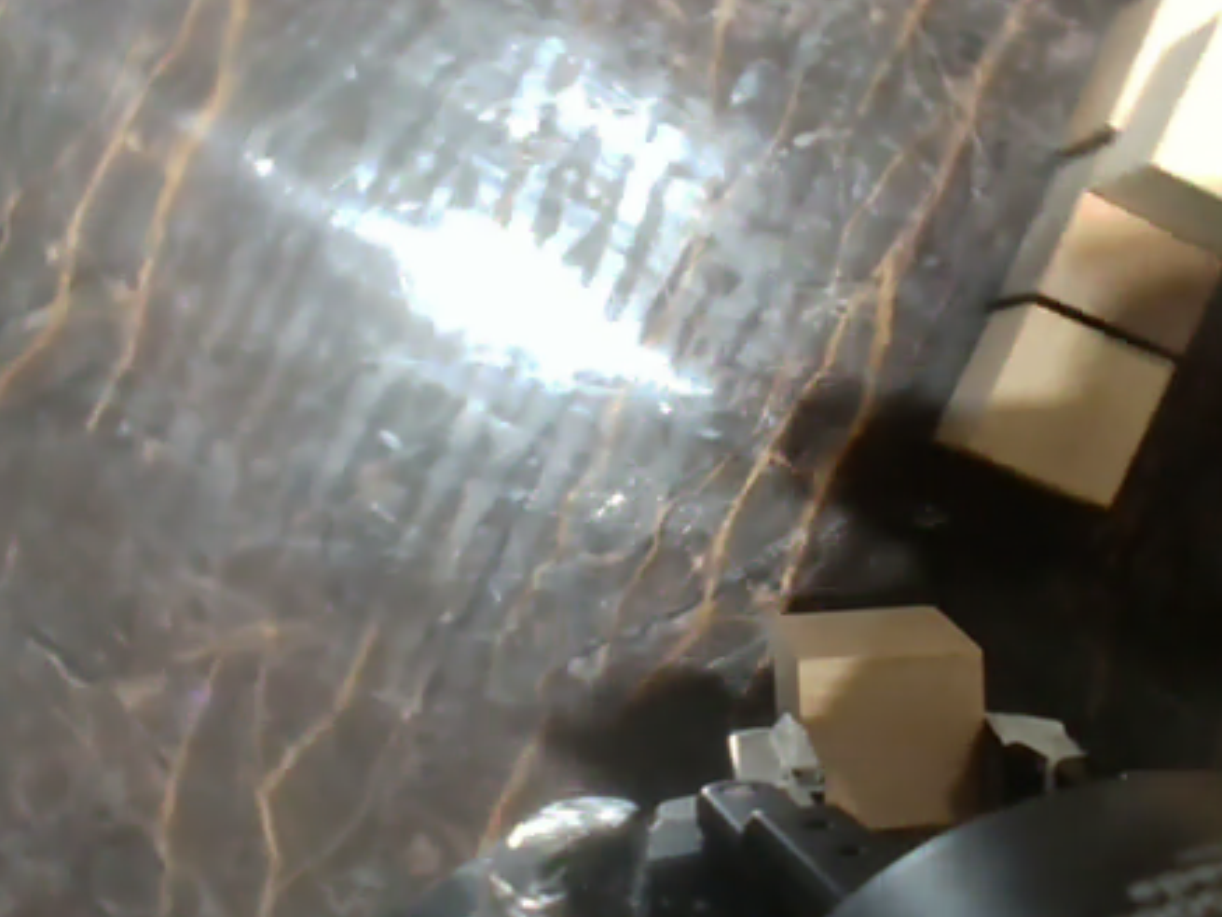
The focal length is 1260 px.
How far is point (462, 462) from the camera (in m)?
0.267
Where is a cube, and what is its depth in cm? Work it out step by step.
Position in the image: (876, 666)
Edges: (803, 724), (982, 712)
Span in the image = sqrt((982 - 803)**2 + (724 - 712)**2) = 179 px
True span ~ 2.7 cm
Depth = focal length * true span / span in the image = 1260 * 2.7 / 179 = 19.0 cm
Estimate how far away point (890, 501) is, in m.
0.269
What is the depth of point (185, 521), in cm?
26.7
